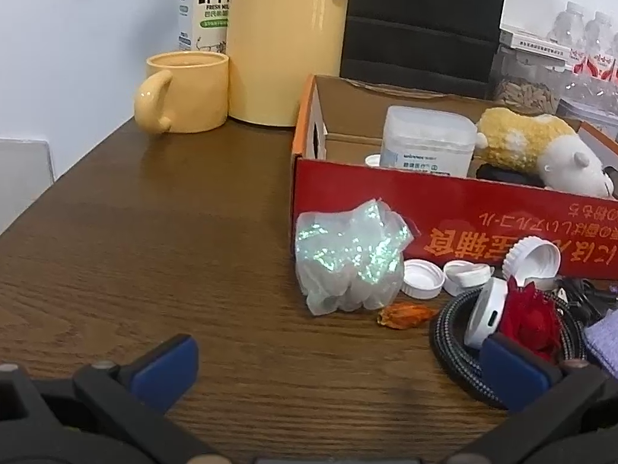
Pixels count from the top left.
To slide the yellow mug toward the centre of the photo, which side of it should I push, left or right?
left

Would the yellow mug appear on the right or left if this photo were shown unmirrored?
left

